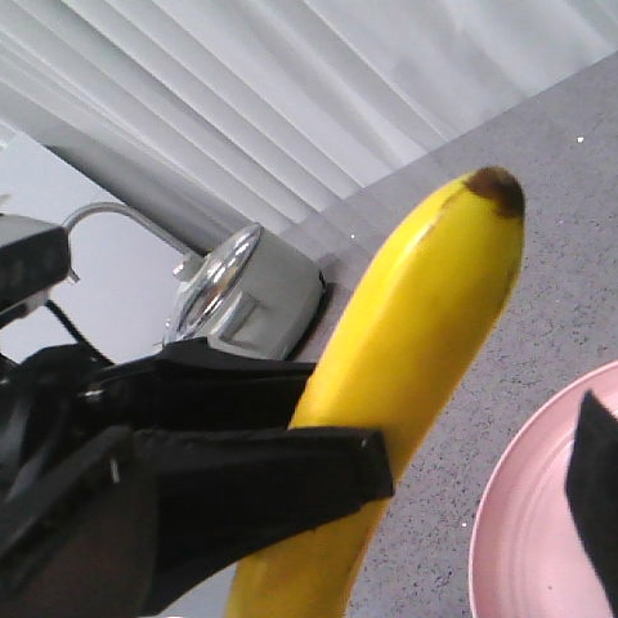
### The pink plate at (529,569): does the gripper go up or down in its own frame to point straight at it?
down

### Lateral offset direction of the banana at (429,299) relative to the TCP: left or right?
right

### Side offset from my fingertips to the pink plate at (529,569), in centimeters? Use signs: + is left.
-10.1

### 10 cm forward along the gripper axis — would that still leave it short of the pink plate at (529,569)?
Yes

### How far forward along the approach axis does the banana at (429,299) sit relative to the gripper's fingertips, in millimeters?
48

